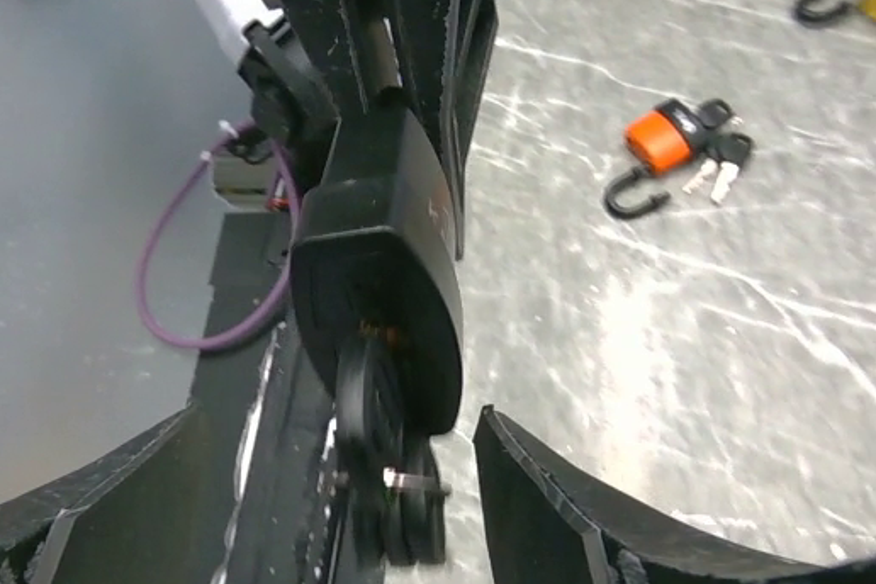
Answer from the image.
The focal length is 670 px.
Question: Does the width of the padlock @ 668,136 exceed 3 centimetres? Yes or no?
Answer: Yes

Question: How far away does the padlock @ 668,136 sit from the point where this was shot in centimetres? Number only.
Answer: 47.4

Question: The length of the padlock @ 668,136 is what in centimetres? Number only.
Answer: 7.4

Question: i need the depth for the key @ 732,145
(in centimetres) Number only.
Answer: 47.2

